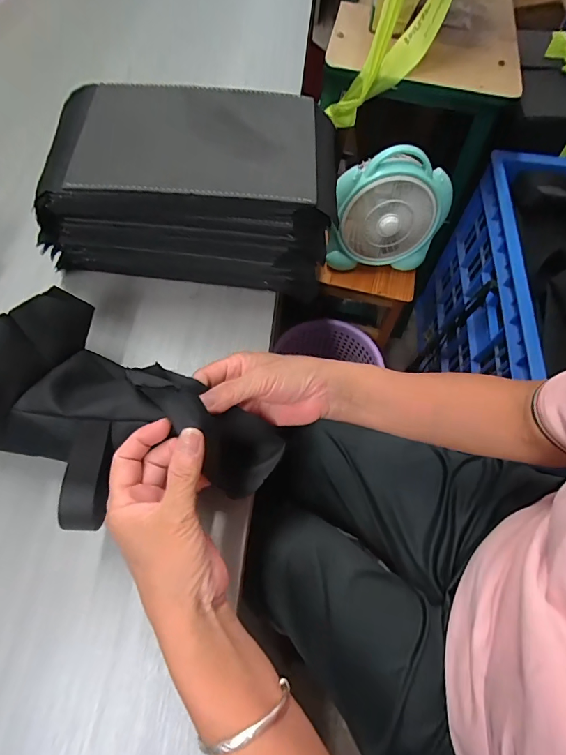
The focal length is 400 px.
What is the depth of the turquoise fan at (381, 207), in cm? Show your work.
Edges: (336, 204), (451, 204)
True size ≈ 23.4 cm
Apparent size = 451 − 336 = 115 px
Depth = focal length × true size ÷ apparent size = 400 × 23.4 ÷ 115 = 81.4 cm
